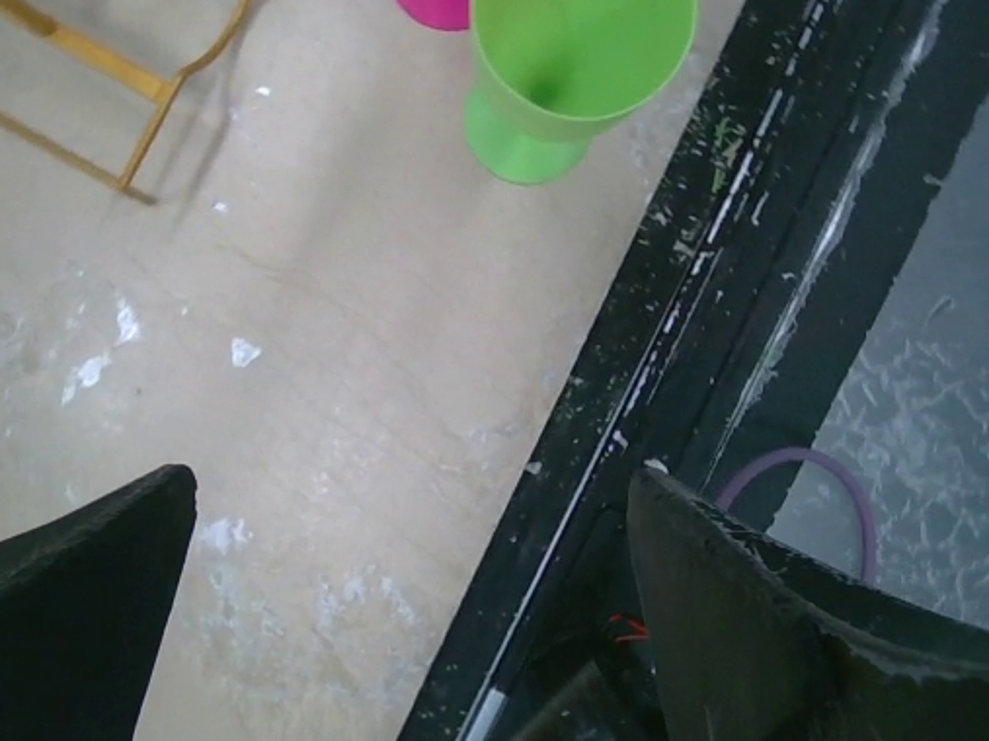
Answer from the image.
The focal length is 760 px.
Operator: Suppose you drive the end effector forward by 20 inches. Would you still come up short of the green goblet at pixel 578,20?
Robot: no
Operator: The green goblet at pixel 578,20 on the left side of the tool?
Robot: no
